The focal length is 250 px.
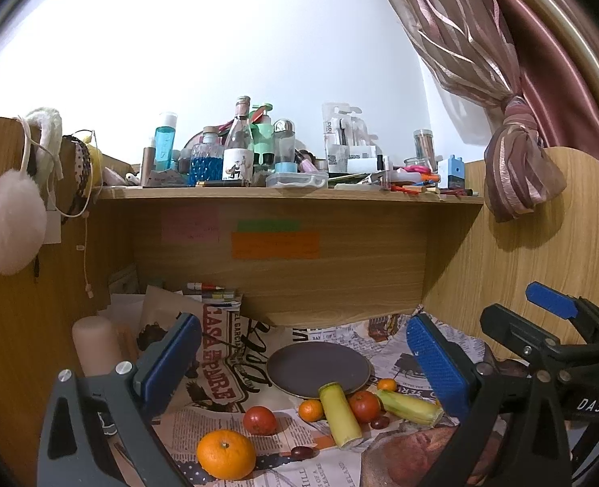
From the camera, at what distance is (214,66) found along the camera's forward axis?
50.9cm

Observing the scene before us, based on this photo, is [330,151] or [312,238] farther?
[312,238]

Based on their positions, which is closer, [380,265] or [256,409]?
[256,409]

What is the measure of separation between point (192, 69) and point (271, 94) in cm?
24.2

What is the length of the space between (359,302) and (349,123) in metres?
0.450

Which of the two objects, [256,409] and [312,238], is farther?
[312,238]

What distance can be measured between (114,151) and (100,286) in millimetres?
367

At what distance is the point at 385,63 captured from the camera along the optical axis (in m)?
0.581

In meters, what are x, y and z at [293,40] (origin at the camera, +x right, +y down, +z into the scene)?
(-0.020, -0.580, 0.533)

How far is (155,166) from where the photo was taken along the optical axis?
0.370 meters

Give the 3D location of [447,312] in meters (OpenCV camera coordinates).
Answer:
(0.375, 0.176, 0.529)

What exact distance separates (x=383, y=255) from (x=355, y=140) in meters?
0.302

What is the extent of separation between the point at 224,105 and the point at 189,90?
11.4cm

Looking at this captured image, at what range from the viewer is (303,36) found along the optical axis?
53.5cm

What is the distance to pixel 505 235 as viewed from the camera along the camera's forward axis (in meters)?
0.358

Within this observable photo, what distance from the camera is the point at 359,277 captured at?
618mm

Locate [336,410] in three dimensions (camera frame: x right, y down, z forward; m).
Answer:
(0.048, 0.225, 0.277)

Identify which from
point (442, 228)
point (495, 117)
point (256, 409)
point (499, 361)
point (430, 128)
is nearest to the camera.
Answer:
point (256, 409)

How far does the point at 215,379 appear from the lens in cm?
38.3

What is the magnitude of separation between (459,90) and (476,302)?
0.457 meters

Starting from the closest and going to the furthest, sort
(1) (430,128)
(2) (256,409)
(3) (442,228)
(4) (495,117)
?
(2) (256,409)
(4) (495,117)
(3) (442,228)
(1) (430,128)

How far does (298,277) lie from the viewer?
23.39 inches

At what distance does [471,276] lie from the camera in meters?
0.456
